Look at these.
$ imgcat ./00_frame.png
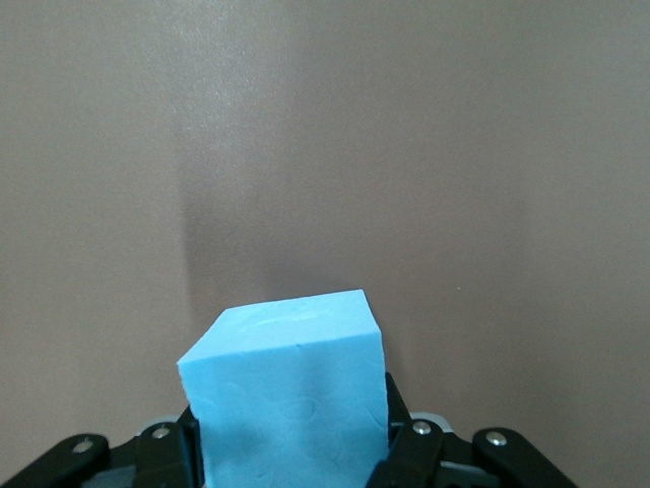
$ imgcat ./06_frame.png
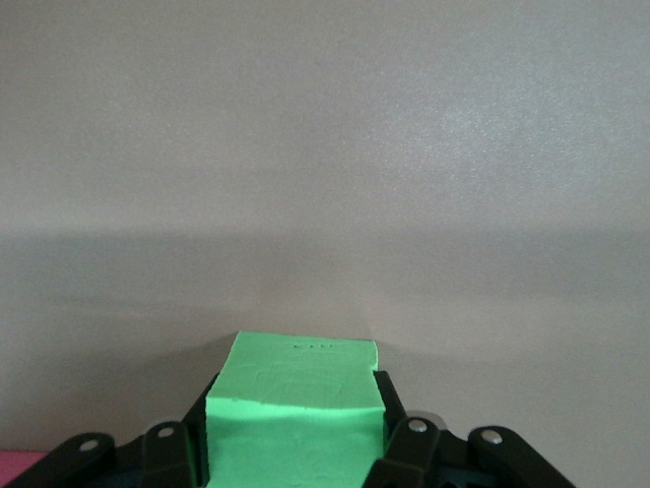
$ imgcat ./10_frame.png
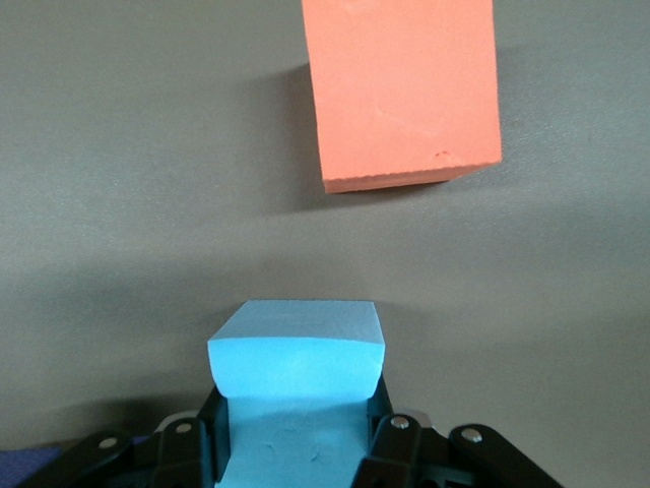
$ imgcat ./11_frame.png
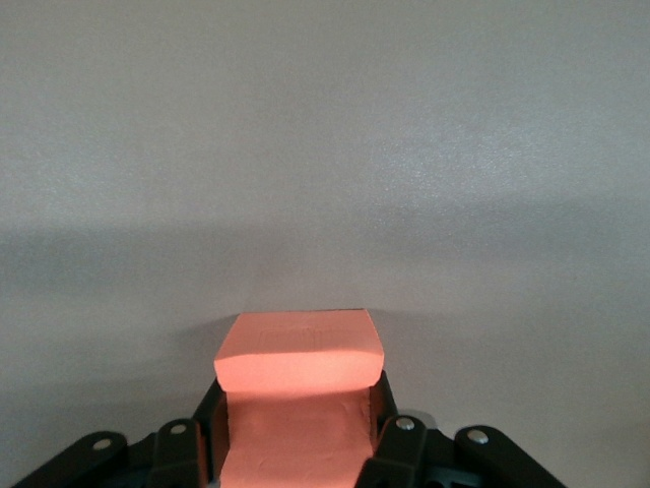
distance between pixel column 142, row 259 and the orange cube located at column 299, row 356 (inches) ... 3.9
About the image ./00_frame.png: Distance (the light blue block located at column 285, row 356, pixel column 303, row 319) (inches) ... 1.0
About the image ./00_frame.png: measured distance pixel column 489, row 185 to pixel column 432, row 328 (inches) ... 2.7
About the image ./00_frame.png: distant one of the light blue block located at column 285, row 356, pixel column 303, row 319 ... pixel column 303, row 319
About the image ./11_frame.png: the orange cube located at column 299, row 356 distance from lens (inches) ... 5.4
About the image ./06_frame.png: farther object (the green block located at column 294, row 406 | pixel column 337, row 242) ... pixel column 337, row 242
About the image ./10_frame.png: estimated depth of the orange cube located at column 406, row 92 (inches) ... 4.9
